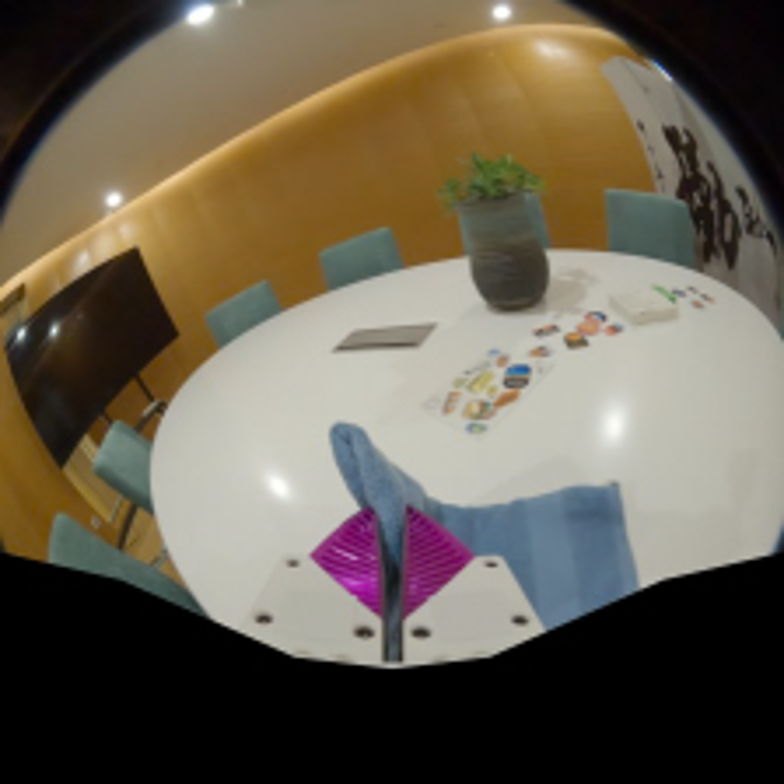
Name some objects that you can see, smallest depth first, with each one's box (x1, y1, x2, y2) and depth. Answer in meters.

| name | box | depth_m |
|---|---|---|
| sticker sheet | [424, 346, 553, 438] | 0.502 |
| sticker sheet | [564, 312, 626, 350] | 0.535 |
| potted green plant | [438, 154, 550, 312] | 0.601 |
| gray flat tablet | [336, 322, 434, 350] | 0.801 |
| teal chair | [525, 192, 550, 248] | 1.208 |
| teal chair | [318, 228, 402, 290] | 1.678 |
| teal chair | [206, 280, 280, 346] | 1.772 |

